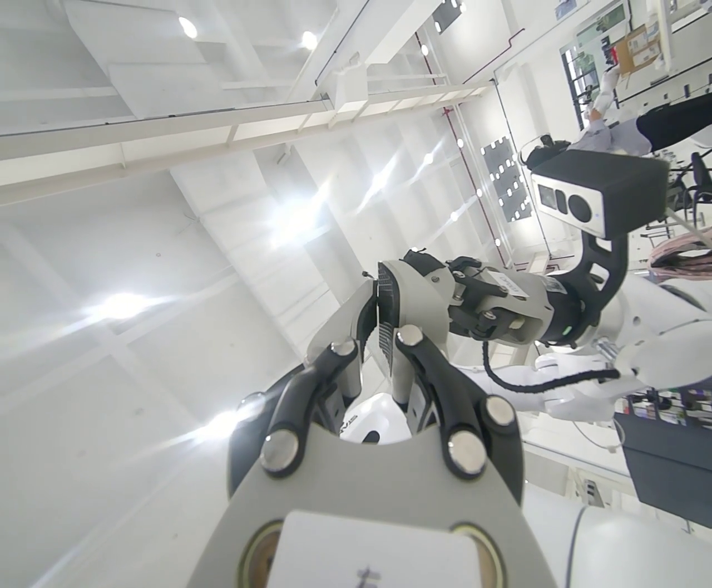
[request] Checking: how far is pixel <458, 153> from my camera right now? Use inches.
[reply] The camera is separated from pixel <458, 153> by 236.7 in.
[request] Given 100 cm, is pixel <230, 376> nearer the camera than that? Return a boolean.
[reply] false
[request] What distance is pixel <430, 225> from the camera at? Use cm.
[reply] The distance between the lens and pixel <430, 225> is 491.6 cm.
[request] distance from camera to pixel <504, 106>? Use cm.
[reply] Pixel <504, 106> lies at roughly 561.3 cm from the camera.
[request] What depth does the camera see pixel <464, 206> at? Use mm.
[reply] Relative to the camera, pixel <464, 206> sits at a depth of 5905 mm.
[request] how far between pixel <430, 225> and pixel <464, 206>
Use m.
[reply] The distance of pixel <430, 225> from pixel <464, 206> is about 1.573 m.
